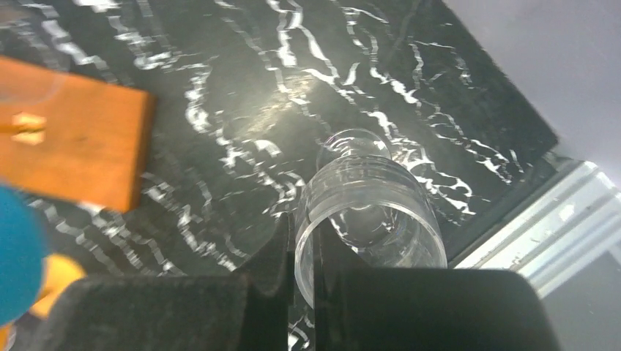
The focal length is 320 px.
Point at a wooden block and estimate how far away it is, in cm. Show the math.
Position in the image: (83, 166)
Endpoints: (59, 197), (85, 78)
Size in pixels = √((85 - 59)² + (197 - 78)²) = 122 px
Physical size ≈ 12.0 cm
Depth = focal length × physical size / size in pixels = 320 × 12.0 / 122 = 31.5 cm
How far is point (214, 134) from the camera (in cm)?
31.8
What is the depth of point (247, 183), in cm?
32.5
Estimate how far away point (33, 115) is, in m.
0.299
